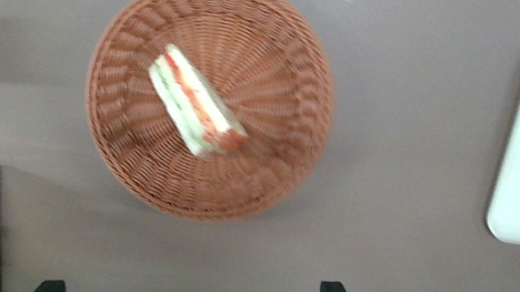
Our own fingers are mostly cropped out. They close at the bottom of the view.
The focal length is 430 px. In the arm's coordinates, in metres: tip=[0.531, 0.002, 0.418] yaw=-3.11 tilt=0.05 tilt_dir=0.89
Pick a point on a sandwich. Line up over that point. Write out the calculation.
Sandwich: at (195, 100)
Going straight down, the gripper lands at: (224, 143)
Error right in the picture ≈ -0.033 m
Error up in the picture ≈ 0.043 m
Picture right, in the arm's axes = (cos(yaw), sin(yaw)) = (cos(-3.11), sin(-3.11)) = (-1.000, -0.032)
Picture up, in the arm's axes = (-sin(yaw), cos(yaw)) = (0.032, -1.000)
Move = error right × picture right + error up × picture up = -0.033 × (-1.000, -0.032) + 0.043 × (0.032, -1.000) = (0.034, -0.042) m
Goal = tip + move = (0.531, 0.002) + (0.034, -0.042) = (0.565, -0.040) m
Length of the move = √(0.034² + (-0.042)²) = 0.054 m
Lined up before moving (within 0.02 m)? 0.054 ≥ 0.02, so no
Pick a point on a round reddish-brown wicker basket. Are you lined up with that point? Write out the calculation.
Round reddish-brown wicker basket: at (287, 161)
Going straight down, the gripper lands at: (224, 143)
Error right in the picture ≈ 0.075 m
Error up in the picture ≈ -0.041 m
Picture right, in the arm's axes = (cos(yaw), sin(yaw)) = (cos(-3.11), sin(-3.11)) = (-1.000, -0.032)
Picture up, in the arm's axes = (-sin(yaw), cos(yaw)) = (0.032, -1.000)
Move = error right × picture right + error up × picture up = 0.075 × (-1.000, -0.032) + (-0.041) × (0.032, -1.000) = (-0.076, 0.039) m
Goal = tip + move = (0.531, 0.002) + (-0.076, 0.039) = (0.455, 0.041) m
Length of the move = √((-0.076)² + 0.039²) = 0.085 m
Lined up (within 0.02 m)? 0.085 ≥ 0.02, so no
